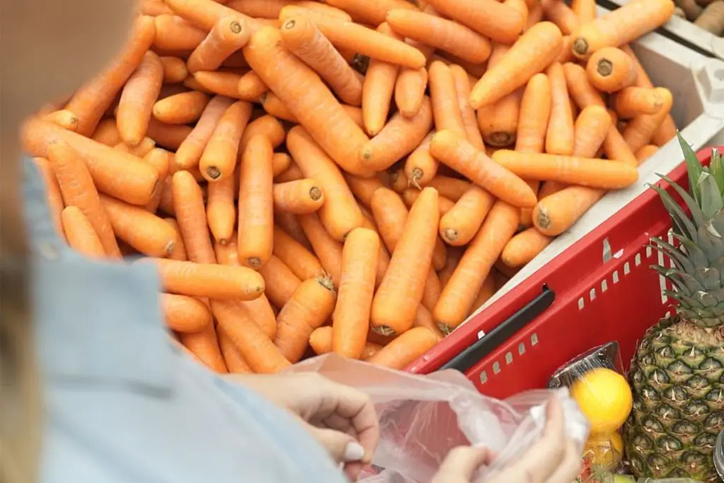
The spot at pixel (87, 117) is at a depth of 127 cm.
The distance of the yellow citrus fruit located at (603, 399) from the carrot located at (306, 99) is about 44 cm.
The depth of the red plastic crate located at (579, 303) is 115 cm.
The estimated depth of the yellow citrus fruit located at (603, 399) from the camera is 114 cm.
Going straight from the red plastic crate located at (579, 303) to the spot at pixel (708, 308) covers 12 cm.
Comparing the spot at pixel (708, 308) and the spot at pixel (418, 112), the smaller distance from the camera belongs to the spot at pixel (708, 308).
The spot at pixel (411, 243) and the spot at pixel (418, 112) are 16 cm apart.
